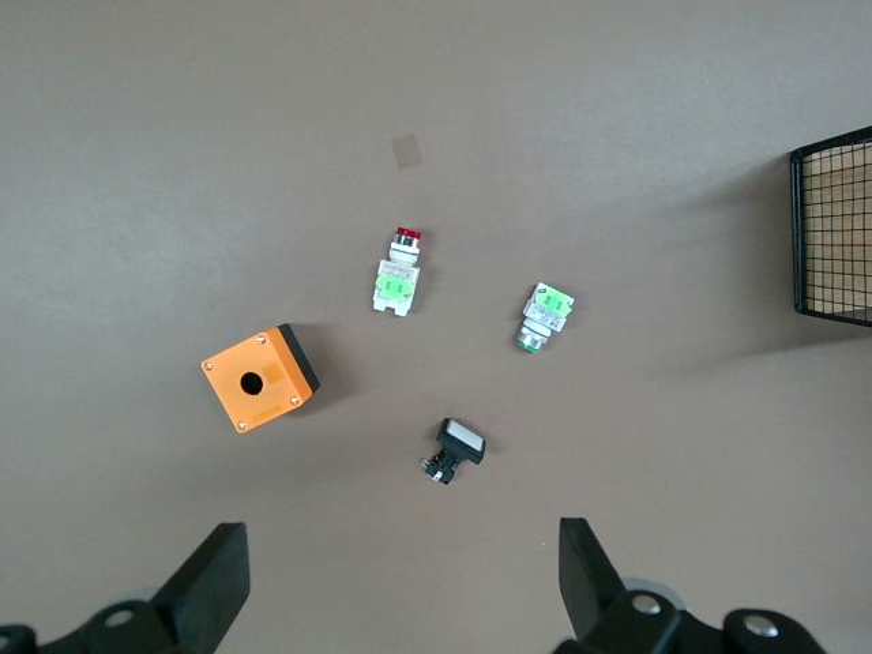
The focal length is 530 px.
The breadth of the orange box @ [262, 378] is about 88 mm.
